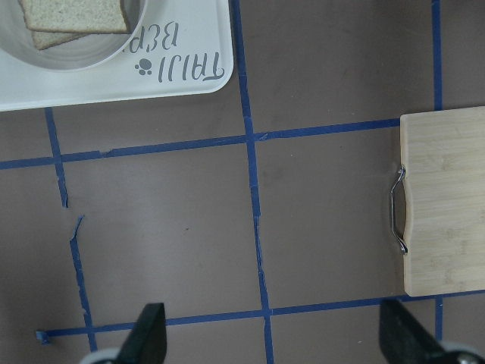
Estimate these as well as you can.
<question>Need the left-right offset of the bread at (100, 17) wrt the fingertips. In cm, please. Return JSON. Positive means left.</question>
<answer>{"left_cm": 17.0}</answer>
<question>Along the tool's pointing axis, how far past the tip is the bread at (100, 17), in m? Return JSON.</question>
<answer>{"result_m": 0.249}</answer>
